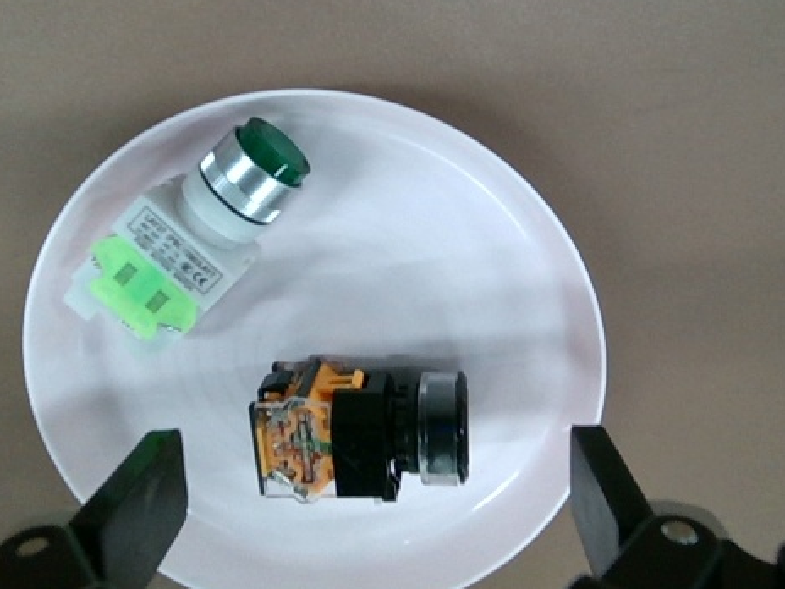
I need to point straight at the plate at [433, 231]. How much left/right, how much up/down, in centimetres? right by 2, then up by 4
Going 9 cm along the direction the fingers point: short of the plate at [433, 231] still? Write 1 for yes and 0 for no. 0
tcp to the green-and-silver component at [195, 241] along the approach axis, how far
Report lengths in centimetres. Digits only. 3
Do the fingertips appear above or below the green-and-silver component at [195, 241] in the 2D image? below
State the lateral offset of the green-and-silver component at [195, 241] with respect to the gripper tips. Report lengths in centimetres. left by 5
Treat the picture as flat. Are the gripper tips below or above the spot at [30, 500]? above
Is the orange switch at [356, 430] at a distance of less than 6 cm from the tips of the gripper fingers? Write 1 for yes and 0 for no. 1
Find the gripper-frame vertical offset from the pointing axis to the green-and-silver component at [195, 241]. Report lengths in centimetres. up by 5
